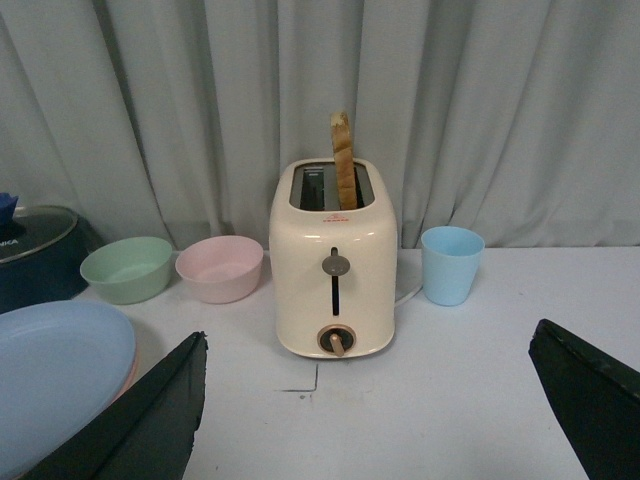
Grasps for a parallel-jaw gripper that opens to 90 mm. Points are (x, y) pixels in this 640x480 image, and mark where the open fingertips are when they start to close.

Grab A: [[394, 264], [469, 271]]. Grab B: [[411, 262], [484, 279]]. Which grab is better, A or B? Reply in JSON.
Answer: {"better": "B", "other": "finger_hits_object"}

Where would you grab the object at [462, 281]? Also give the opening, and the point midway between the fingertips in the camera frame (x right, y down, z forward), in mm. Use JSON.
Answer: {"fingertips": [[411, 267], [486, 279]], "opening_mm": 87, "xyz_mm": [153, 34, 479]}

